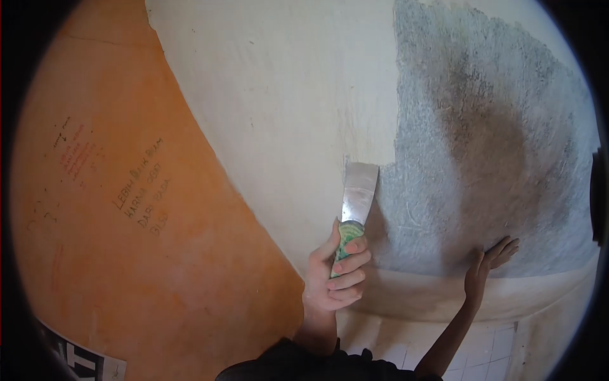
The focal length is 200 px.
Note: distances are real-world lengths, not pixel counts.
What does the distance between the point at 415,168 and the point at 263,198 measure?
0.285m

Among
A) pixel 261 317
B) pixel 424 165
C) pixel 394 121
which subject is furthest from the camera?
pixel 261 317

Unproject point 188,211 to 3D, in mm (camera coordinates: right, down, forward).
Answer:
(-202, 25, 286)

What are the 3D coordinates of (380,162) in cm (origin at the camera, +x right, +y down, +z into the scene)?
(9.1, -4.3, 23.3)

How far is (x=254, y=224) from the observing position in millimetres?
464

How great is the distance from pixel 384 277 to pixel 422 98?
0.501 metres

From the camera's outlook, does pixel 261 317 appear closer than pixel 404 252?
No

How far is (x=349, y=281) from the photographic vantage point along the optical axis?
22.5 centimetres

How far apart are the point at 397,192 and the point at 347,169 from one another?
80 millimetres

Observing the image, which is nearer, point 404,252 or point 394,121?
point 394,121

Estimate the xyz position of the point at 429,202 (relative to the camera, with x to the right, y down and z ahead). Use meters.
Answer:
(0.178, 0.009, 0.247)

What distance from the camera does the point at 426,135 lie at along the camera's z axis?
0.580ft

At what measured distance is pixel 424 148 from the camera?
0.191m

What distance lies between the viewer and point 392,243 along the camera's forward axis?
1.191ft

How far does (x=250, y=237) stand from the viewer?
1.481 feet

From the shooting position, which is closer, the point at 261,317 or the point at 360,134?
the point at 360,134

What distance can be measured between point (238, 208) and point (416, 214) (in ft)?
1.152

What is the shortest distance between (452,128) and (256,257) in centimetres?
49.0

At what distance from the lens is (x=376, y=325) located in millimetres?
1206

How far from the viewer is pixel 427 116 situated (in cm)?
16.1

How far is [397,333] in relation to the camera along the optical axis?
1240 millimetres

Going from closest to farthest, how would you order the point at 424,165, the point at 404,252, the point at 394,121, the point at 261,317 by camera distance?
the point at 394,121 → the point at 424,165 → the point at 404,252 → the point at 261,317

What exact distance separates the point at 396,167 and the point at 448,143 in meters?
0.076
